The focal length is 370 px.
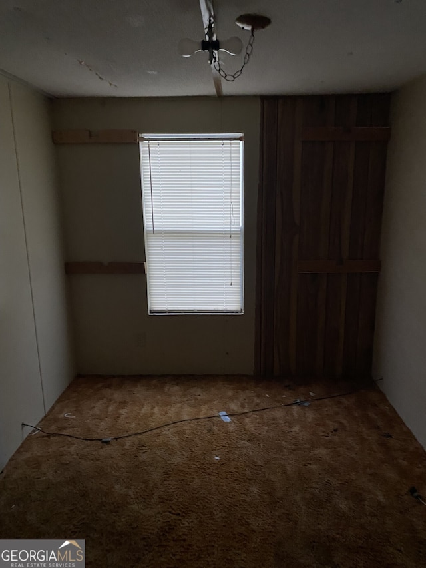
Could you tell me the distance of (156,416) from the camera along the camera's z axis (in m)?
2.93

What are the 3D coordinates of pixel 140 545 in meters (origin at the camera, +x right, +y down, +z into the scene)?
(-0.36, 1.28, 1.83)

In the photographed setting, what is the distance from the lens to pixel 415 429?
8.63 ft

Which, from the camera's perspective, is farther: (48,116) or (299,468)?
(48,116)

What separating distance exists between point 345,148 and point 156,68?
166cm

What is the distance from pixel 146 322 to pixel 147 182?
50.0 inches

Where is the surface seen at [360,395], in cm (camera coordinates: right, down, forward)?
(126, 95, 320)

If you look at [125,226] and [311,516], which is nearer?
[311,516]

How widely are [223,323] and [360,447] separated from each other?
1501 mm

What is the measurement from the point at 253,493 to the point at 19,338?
1.83m

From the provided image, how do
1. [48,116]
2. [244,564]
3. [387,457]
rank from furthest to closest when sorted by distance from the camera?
[48,116], [387,457], [244,564]

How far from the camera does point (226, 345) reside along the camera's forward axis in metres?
3.53

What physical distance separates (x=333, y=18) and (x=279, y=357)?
2.64m

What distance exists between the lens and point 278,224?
326 centimetres

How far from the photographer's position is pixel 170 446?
2.57 m

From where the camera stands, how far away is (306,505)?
6.74 ft

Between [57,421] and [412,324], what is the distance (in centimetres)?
275

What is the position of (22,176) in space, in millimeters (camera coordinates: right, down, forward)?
(-1359, -769, 2664)

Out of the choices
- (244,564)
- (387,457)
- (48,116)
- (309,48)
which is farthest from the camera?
(48,116)

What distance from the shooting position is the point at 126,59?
7.21 feet

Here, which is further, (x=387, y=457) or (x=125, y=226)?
(x=125, y=226)

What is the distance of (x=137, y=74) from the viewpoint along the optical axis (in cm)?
249

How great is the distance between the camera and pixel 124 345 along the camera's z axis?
3.55 metres
